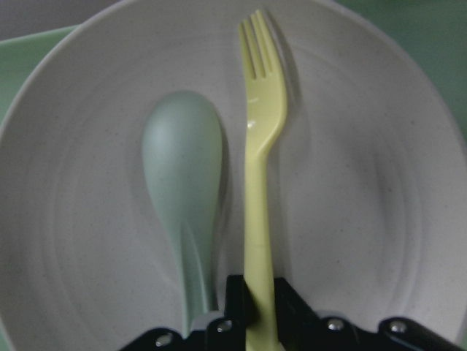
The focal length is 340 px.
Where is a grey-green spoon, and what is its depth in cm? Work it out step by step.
Location: (183, 168)
Edges: (183, 91), (183, 333)
Size in pixels = 333 − 91 = 242 px
True size ≈ 10.2 cm
Distance = focal length × true size ÷ size in pixels = 340 × 10.2 ÷ 242 = 14.3 cm
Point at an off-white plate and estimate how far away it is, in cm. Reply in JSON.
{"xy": [365, 183], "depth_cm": 15.2}
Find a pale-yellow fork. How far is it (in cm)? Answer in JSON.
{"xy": [259, 147], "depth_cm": 15.0}
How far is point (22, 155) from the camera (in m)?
0.15
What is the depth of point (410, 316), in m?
0.14
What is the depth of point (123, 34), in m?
0.15
